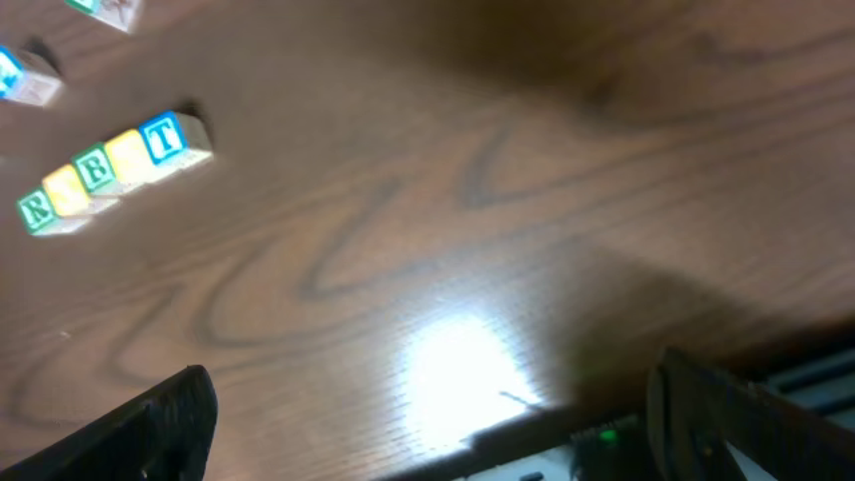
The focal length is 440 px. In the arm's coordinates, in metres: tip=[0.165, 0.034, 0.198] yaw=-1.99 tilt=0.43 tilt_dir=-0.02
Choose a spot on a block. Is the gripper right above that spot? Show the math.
Block: pixel (31, 84)
Going straight down, the gripper lands at: (478, 279)
Gap right in the image: about -0.336 m
Gap up in the image: about 0.143 m
Image right, in the arm's axes = (cos(yaw), sin(yaw)) = (cos(-1.99), sin(-1.99)) = (-0.407, -0.913)
Image up, in the arm's axes = (-sin(yaw), cos(yaw)) = (0.913, -0.407)
Move = gap right * image right + gap up * image up = -0.336 * (-0.407, -0.913) + 0.143 * (0.913, -0.407) = (0.267, 0.249) m
New position = tip + move = (0.165, 0.034) + (0.267, 0.249) = (0.432, 0.283) m
Distance to move = sqrt(0.267^2 + 0.249^2) = 0.365 m
Lined up (within 0.02 m)? 0.365 >= 0.02, so no
